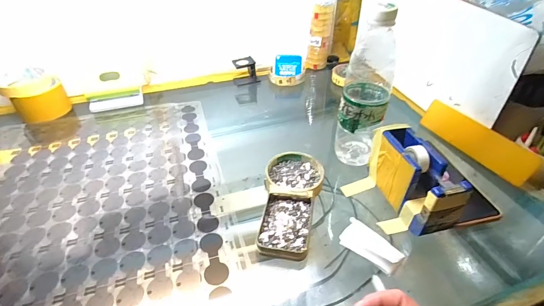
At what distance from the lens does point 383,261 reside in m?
0.35

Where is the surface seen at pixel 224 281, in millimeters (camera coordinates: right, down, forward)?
(-52, 138, 336)

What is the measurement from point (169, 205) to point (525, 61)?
20.34 inches

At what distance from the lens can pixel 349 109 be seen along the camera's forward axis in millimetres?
430

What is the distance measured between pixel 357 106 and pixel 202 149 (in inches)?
10.03

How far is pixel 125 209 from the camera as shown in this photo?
1.364ft

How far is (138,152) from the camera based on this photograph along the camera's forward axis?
1.675 ft

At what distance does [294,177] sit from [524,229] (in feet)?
1.34

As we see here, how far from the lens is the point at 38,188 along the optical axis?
451 millimetres

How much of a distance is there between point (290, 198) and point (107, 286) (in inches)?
9.28

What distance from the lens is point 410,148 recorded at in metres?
0.39

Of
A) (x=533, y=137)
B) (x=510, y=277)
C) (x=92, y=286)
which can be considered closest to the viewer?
(x=92, y=286)

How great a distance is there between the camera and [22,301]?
1.052 feet

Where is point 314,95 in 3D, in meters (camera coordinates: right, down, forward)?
(0.113, -0.153, 0.828)

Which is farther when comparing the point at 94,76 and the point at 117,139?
the point at 94,76

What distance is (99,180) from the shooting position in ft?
1.51

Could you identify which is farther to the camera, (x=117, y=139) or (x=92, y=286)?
(x=117, y=139)

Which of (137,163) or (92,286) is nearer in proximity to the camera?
(92,286)

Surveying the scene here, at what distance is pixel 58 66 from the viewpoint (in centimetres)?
62.3

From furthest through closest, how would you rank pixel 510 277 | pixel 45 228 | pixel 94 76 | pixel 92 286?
1. pixel 94 76
2. pixel 510 277
3. pixel 45 228
4. pixel 92 286

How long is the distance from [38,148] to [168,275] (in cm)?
36.1

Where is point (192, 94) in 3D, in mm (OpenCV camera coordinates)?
(-189, -140, 745)

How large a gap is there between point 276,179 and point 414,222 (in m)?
0.19
